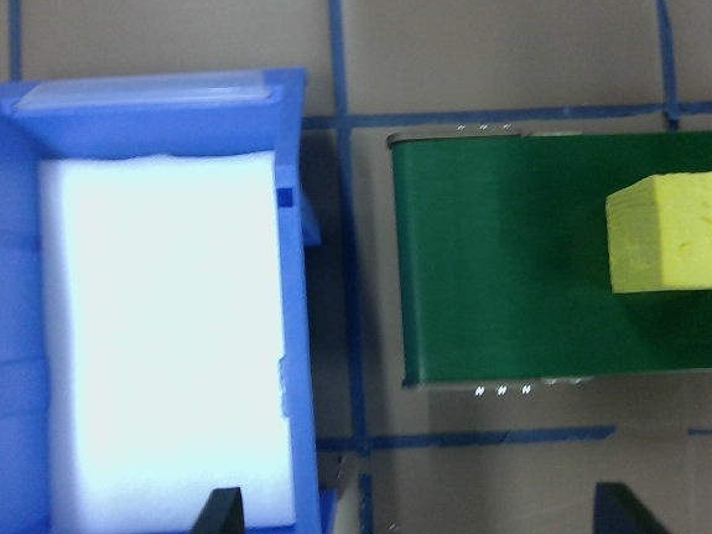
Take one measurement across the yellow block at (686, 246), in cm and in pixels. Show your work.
Real span ≈ 6.4 cm
Endpoints: (683, 174), (688, 289)
Span in pixels = √((688 - 683)² + (289 - 174)²) = 115 px
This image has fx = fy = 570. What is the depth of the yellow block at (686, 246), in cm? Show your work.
Distance = focal length · real span / span in pixels = 570 · 6.4 / 115 = 31.7 cm
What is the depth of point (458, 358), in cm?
36.6
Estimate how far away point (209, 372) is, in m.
0.40
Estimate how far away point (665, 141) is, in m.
0.37
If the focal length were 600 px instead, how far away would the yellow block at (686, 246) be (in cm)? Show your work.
Distance = focal length · real span / span in pixels = 600 · 6.4 / 115 = 33.4 cm
